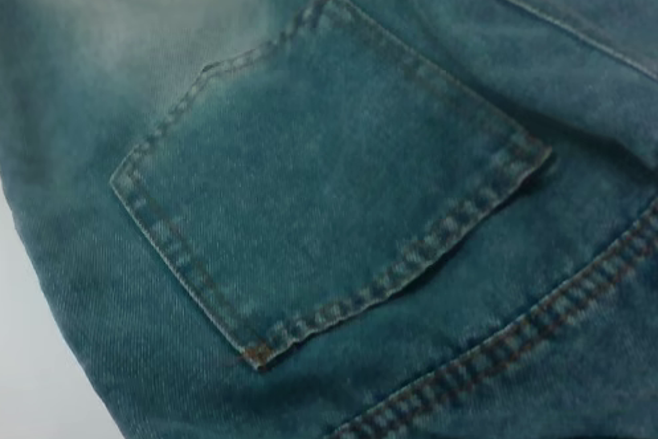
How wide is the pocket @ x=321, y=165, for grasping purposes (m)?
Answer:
0.119 m
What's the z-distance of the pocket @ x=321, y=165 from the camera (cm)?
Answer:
29.2 cm
